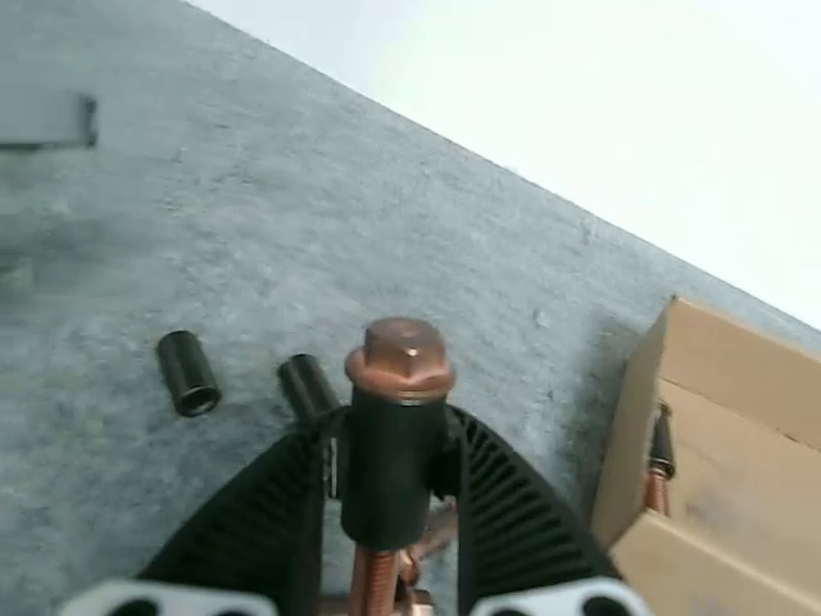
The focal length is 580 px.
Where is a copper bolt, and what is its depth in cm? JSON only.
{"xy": [400, 365], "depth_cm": 10.9}
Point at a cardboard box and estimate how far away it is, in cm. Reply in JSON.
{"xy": [722, 497], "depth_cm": 26.8}
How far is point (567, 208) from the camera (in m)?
0.454
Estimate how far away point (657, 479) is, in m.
0.251
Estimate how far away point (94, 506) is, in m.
0.193
